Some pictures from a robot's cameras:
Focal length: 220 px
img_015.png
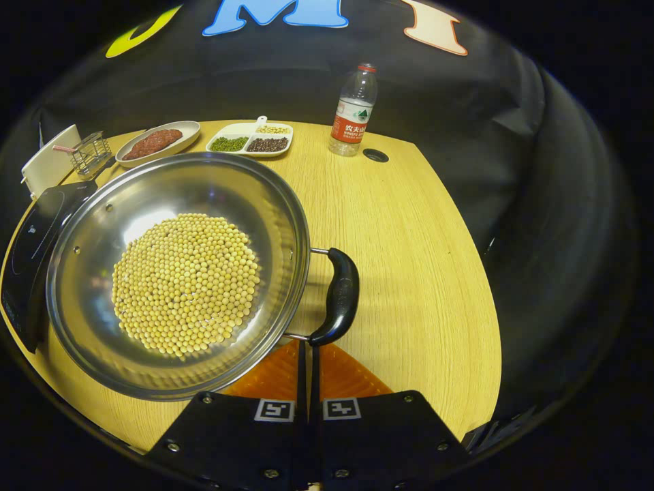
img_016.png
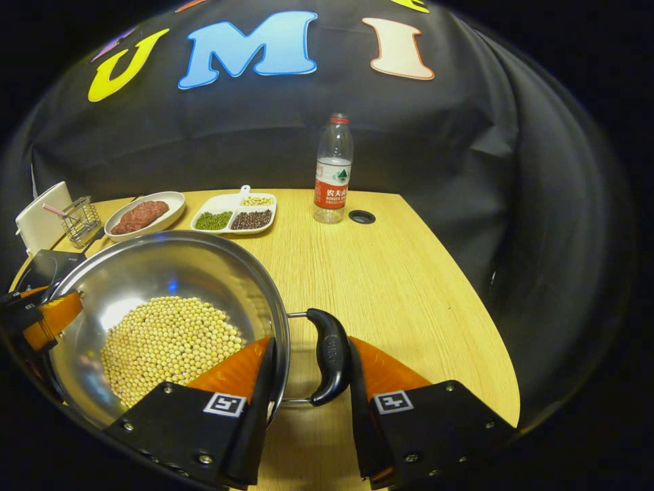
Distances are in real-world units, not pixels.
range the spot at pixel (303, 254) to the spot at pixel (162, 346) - 0.242 meters
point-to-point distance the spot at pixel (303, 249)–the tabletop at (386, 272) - 0.133 meters
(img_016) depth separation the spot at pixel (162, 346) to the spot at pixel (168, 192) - 0.286 meters
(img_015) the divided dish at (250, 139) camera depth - 0.352 meters
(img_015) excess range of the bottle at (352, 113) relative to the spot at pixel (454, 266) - 0.051 meters
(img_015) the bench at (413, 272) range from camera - 0.240 meters
